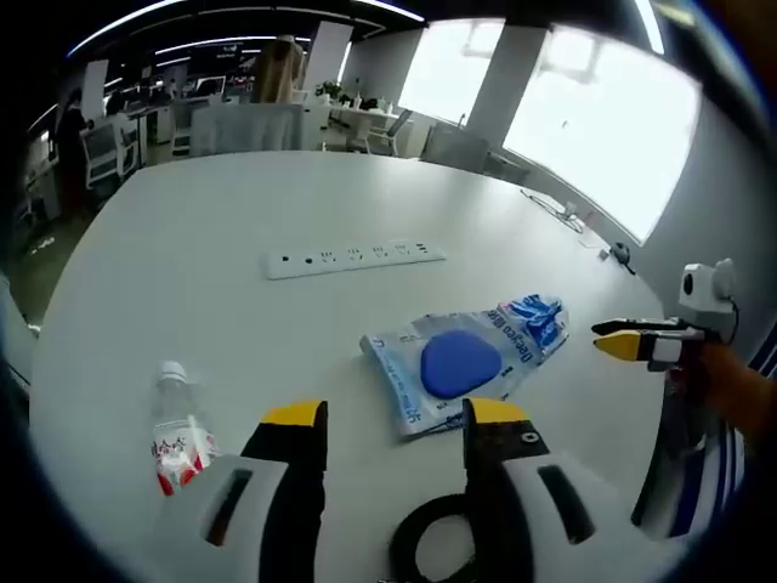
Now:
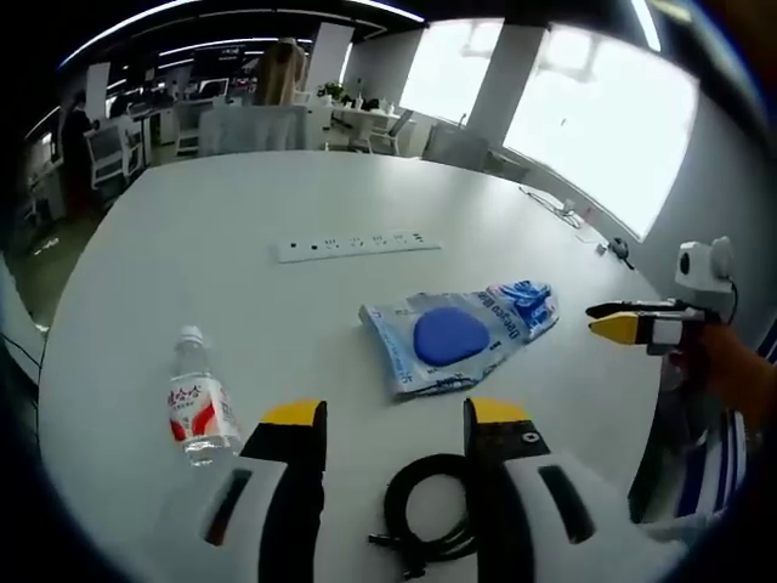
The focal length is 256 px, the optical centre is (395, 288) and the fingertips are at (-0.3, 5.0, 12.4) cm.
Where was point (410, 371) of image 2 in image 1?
[419, 408]
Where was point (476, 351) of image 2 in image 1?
[487, 379]
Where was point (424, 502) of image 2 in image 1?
[433, 551]
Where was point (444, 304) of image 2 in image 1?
[453, 326]
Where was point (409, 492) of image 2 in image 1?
[419, 538]
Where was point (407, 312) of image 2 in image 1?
[413, 338]
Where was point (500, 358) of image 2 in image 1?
[513, 385]
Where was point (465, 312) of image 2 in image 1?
[475, 335]
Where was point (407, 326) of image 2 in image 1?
[413, 354]
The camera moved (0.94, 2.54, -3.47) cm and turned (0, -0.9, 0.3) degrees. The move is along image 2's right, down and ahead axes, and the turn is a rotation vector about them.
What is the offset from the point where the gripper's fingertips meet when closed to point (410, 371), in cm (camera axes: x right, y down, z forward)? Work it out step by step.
Match in image 1: (419, 408)
Lens distortion: too large to triangulate
Depth by eye ~ 25.3 cm
Right of the camera ~ 1.6 cm
Down from the camera ~ 8.5 cm
From the fingertips = (right, down, depth) - fingertips = (1.6, 8.5, 25.3) - (-0.3, 5.0, 12.4) = (1.9, 3.5, 12.9) cm
Would closing now pinch that exact spot? no
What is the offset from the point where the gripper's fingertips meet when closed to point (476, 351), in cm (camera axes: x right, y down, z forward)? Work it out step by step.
Match in image 1: (487, 379)
Lens distortion: too large to triangulate
Depth by eye ~ 29.8 cm
Right of the camera ~ 10.0 cm
Down from the camera ~ 7.8 cm
From the fingertips = (right, down, depth) - fingertips = (10.0, 7.8, 29.8) - (-0.3, 5.0, 12.4) = (10.3, 2.8, 17.4) cm
Would closing now pinch that exact spot? no
